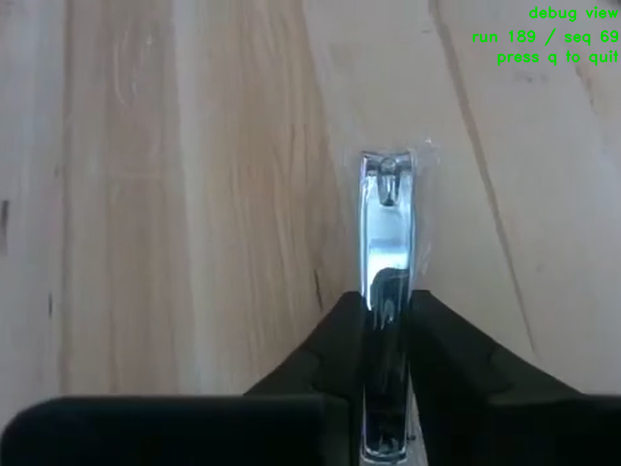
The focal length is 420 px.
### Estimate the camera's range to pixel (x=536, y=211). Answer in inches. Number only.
4.4

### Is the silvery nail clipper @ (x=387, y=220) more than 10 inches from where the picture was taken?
No

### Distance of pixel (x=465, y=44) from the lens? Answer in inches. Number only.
5.2

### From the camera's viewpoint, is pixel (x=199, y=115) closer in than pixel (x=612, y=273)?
No

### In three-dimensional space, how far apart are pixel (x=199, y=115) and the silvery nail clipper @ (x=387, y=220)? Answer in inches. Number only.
2.5

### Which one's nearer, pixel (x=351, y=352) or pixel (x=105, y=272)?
pixel (x=351, y=352)

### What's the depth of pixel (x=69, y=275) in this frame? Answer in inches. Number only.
4.5

